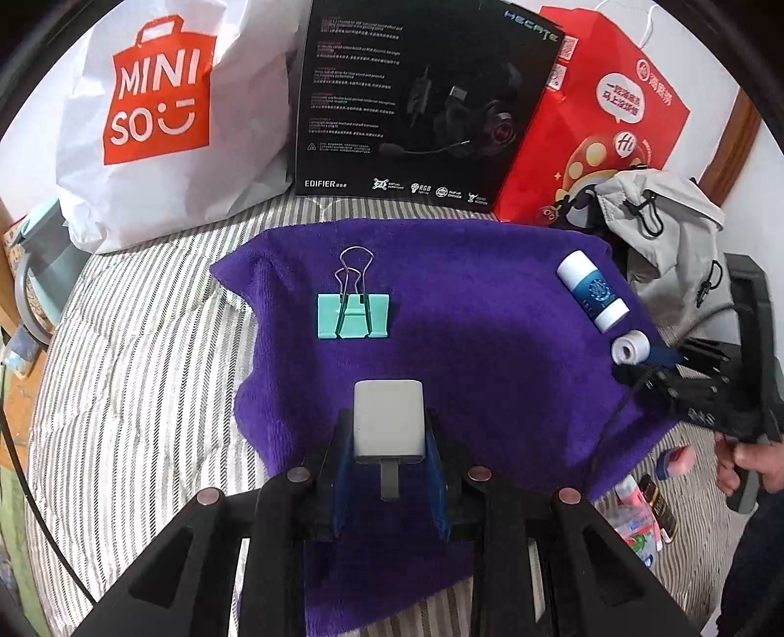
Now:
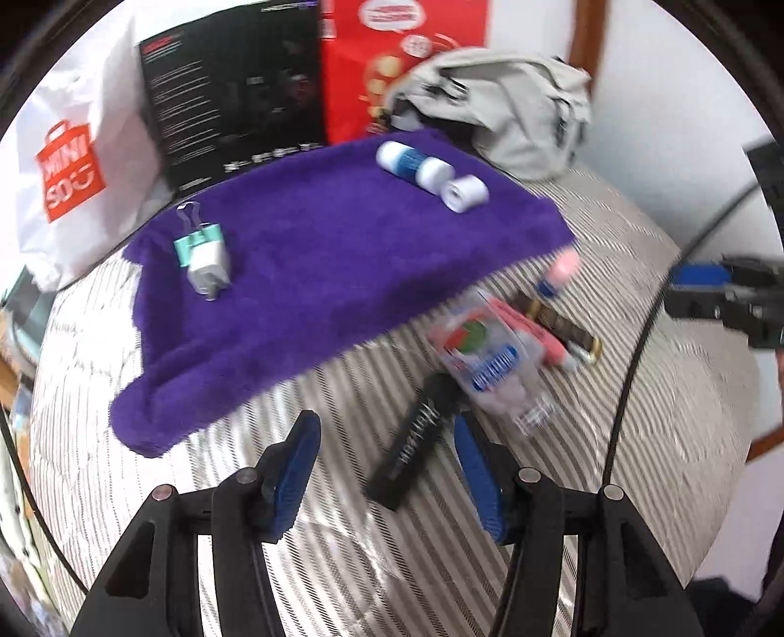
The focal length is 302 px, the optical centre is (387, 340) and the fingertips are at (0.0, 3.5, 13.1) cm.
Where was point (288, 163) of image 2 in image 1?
[472, 228]
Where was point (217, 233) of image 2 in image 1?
[384, 309]
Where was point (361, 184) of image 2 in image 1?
[535, 289]
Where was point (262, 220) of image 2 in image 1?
[428, 298]
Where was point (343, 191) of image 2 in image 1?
[517, 291]
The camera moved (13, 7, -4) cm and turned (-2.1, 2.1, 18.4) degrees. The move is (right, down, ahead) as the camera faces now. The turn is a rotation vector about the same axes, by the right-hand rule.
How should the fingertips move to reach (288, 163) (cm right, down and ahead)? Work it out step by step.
Same point in image 1: (472, 228)
Lens distortion: too large to triangulate
Depth ≈ 25.8 cm
Right of the camera ≈ -10.1 cm
Down from the camera ≈ -18.0 cm
From the fingertips = (right, down, depth) - fingertips = (-10.1, -18.0, 25.8) - (0.0, 3.5, 13.1) = (-10.1, -21.5, 12.7) cm
Between the fingers? no
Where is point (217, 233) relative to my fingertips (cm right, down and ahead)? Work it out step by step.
Same point in image 1: (384, 309)
Lens distortion: too large to triangulate
Depth ≈ 21.5 cm
Right of the camera ≈ -14.4 cm
Down from the camera ≈ -9.0 cm
From the fingertips = (right, down, depth) - fingertips = (-14.4, -9.0, 21.5) - (0.0, 3.5, 13.1) = (-14.4, -12.5, 8.4) cm
Between the fingers? no
